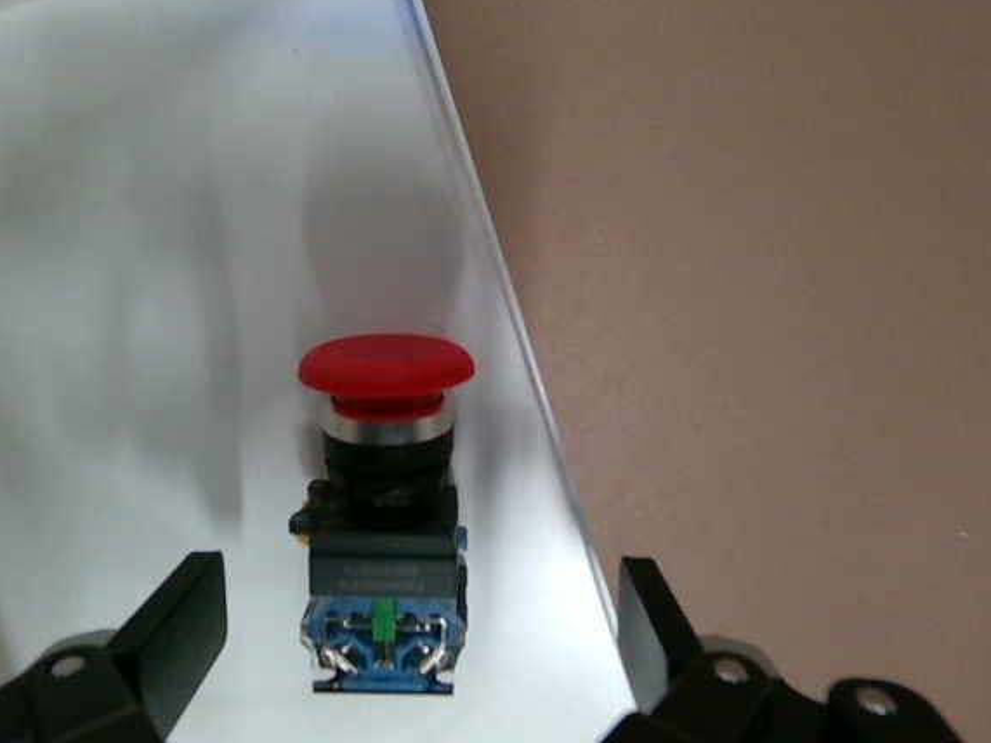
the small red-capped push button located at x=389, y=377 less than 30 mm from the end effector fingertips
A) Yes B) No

B) No

